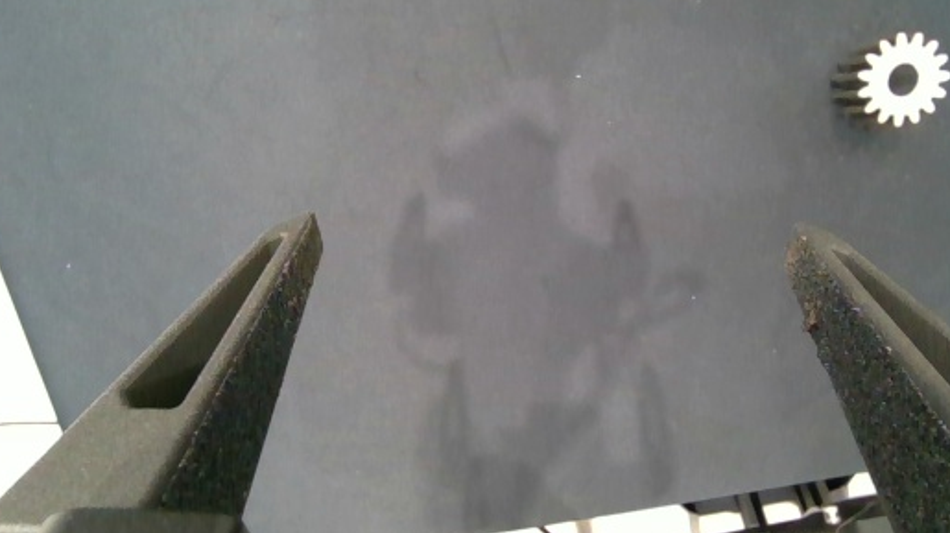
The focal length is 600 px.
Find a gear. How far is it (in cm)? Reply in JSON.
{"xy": [902, 61], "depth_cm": 27.7}
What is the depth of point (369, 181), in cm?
31.3
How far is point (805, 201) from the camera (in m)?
0.315
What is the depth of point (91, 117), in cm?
30.3
